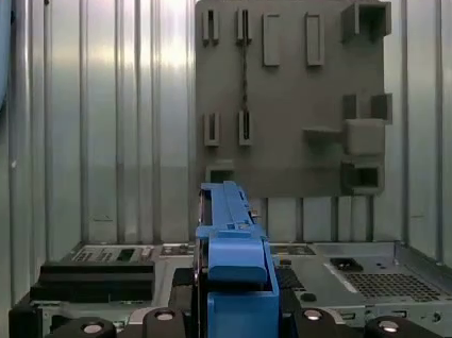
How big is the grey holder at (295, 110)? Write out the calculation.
Physical span ≈ 21.6 cm
Edge pixels: (294, 0), (294, 196)
Span in the image = 196 - 0 = 196 px
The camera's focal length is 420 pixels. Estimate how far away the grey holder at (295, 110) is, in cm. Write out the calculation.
Depth = focal length * physical span / span in the image = 420 * 21.6 / 196 = 46.3 cm
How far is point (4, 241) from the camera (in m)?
0.47
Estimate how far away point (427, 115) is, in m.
0.48
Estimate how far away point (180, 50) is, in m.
0.47
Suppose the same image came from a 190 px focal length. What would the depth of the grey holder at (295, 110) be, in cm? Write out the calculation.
Depth = focal length * physical span / span in the image = 190 * 21.6 / 196 = 20.9 cm
